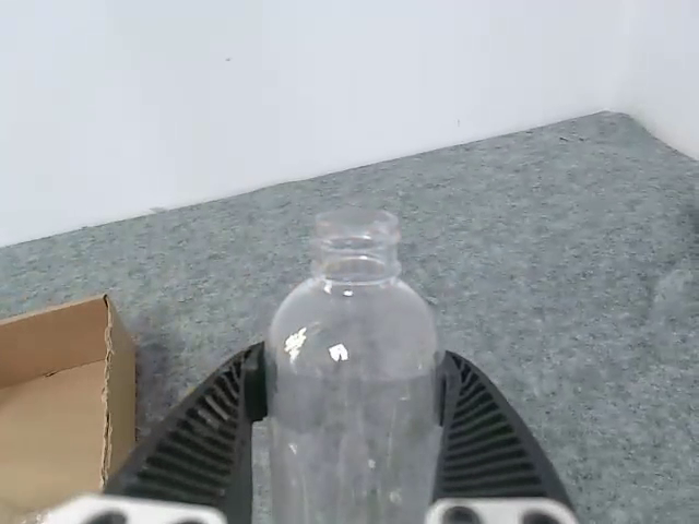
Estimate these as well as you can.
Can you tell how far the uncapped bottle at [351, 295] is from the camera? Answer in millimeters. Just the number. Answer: 118
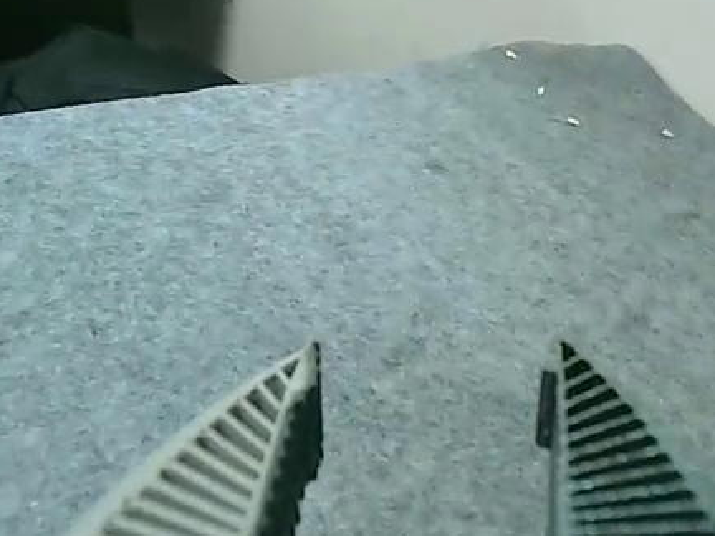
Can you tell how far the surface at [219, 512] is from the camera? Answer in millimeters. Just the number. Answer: 91
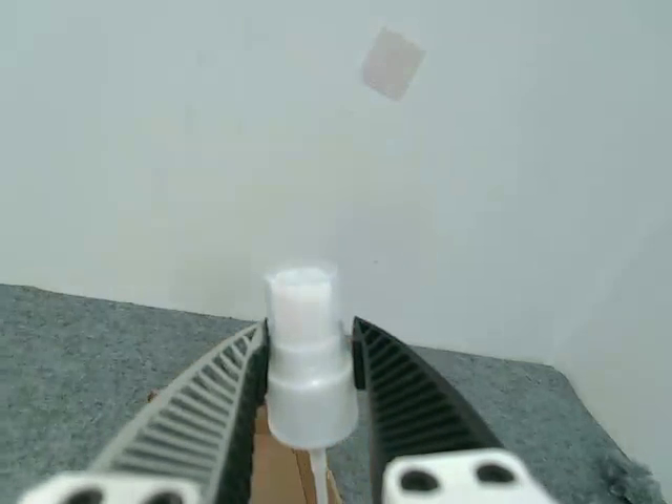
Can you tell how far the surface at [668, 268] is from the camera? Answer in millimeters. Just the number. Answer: 685
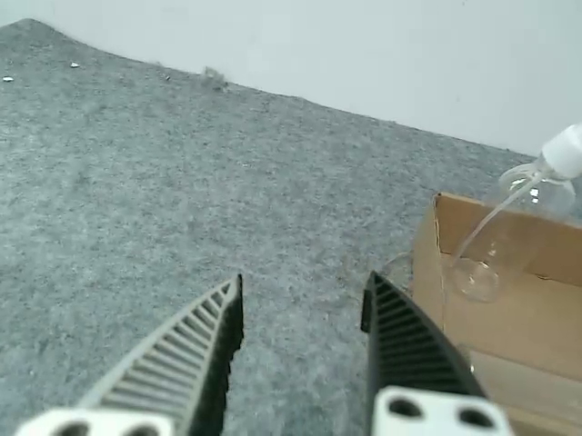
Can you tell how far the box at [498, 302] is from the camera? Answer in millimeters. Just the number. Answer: 313
